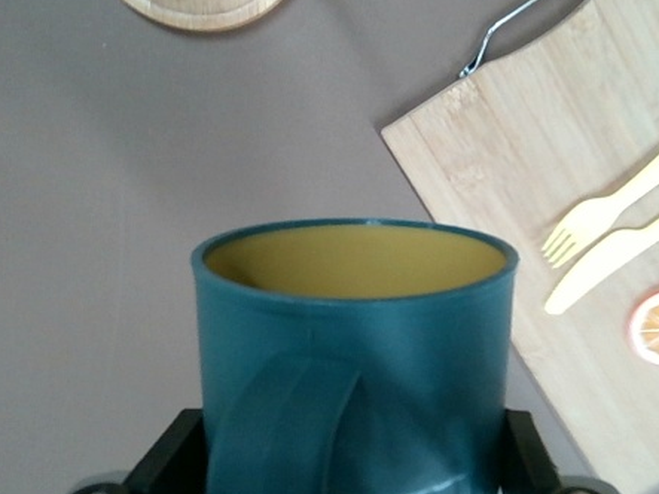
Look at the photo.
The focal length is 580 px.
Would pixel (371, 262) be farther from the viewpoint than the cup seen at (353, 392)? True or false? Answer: True
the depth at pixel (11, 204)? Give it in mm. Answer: 385 mm.
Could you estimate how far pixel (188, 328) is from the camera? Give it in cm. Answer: 40.0 cm from the camera.
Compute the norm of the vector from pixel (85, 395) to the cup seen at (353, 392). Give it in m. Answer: It's about 0.355 m.
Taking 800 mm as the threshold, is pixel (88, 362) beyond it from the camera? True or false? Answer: False
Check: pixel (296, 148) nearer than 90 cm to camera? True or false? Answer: True
